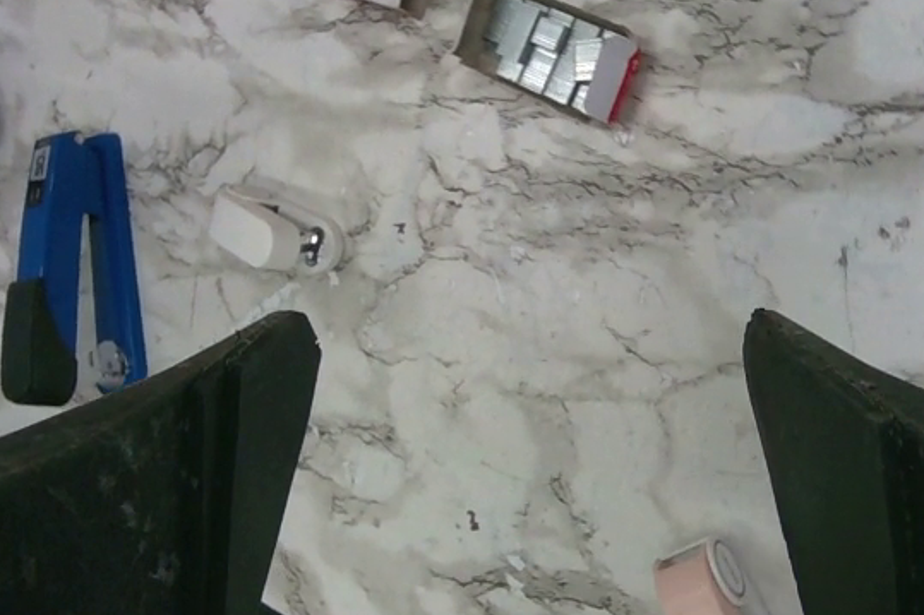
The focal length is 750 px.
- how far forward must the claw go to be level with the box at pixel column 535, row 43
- 17.7 centimeters
